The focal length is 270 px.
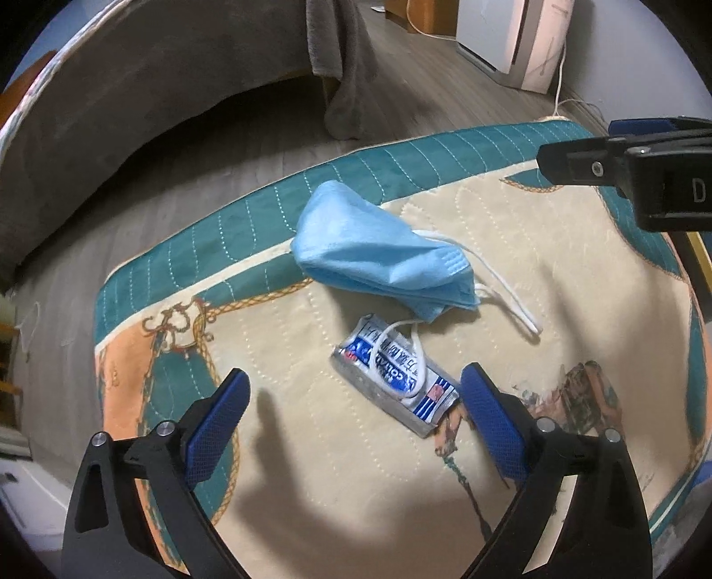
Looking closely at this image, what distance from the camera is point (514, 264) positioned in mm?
132

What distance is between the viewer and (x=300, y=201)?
145mm

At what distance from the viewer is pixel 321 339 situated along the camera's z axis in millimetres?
126

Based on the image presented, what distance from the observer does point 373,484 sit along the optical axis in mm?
102

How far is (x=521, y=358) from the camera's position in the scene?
0.117 meters

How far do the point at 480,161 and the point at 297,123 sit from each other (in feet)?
1.778

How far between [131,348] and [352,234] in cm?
14.8

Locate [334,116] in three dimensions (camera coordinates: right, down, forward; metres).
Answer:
(-0.045, -0.356, 0.464)

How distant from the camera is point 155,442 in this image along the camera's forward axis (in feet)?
0.180

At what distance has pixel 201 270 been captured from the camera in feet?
0.442

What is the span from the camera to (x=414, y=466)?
10.4 centimetres

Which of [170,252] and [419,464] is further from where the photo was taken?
[170,252]

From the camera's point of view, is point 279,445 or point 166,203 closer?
point 279,445

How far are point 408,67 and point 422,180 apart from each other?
2.751 feet

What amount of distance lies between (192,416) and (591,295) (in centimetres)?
20.9

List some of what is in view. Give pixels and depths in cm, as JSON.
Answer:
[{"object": "patterned cloth", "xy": [312, 446], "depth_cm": 11.0}, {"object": "flattened silver-and-blue wrapper", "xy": [394, 372], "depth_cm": 11.1}, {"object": "crumpled blue face mask", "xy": [383, 254], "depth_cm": 10.0}]

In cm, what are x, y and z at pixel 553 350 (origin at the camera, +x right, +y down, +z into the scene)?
(10.5, 3.0, 11.6)

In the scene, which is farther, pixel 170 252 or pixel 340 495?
pixel 170 252
